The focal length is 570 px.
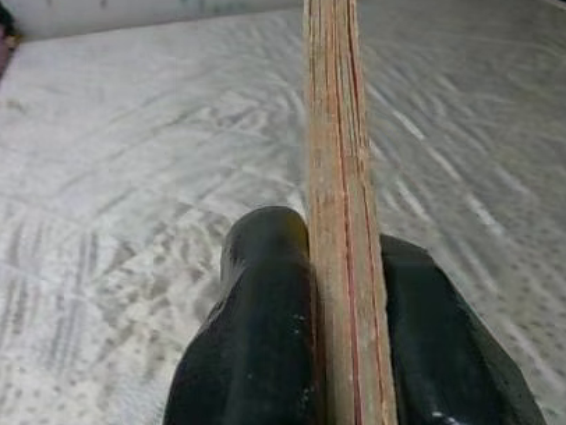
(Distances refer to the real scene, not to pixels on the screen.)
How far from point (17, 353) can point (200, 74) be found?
0.675m

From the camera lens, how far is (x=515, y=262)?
0.611 metres

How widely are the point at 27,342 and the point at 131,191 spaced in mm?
264

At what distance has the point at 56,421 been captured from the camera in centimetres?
49.3

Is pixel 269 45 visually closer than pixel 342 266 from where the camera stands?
No

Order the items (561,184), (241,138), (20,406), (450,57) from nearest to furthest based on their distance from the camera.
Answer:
(20,406) → (561,184) → (241,138) → (450,57)

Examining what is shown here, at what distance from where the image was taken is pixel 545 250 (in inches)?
24.62

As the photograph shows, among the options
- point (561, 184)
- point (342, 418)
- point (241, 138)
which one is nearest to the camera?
point (342, 418)

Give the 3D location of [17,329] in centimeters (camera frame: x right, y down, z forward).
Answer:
(-27.2, 12.0, 58.5)

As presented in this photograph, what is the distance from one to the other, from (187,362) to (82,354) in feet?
1.743

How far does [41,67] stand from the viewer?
1179mm

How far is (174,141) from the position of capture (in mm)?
880

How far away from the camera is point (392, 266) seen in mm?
77

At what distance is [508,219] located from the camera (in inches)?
26.53

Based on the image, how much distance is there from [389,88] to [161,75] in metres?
0.438

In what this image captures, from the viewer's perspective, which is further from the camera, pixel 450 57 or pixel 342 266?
pixel 450 57

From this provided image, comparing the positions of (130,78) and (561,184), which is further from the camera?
(130,78)

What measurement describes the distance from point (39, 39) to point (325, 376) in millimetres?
1451

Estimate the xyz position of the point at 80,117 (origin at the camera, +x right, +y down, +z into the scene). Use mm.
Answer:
(-346, -162, 973)

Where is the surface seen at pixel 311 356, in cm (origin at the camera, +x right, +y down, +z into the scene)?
(0.3, 1.6, 6.2)

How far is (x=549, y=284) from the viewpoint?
0.580 m

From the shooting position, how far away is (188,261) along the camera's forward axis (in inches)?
25.56

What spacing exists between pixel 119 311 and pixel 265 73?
0.623 m
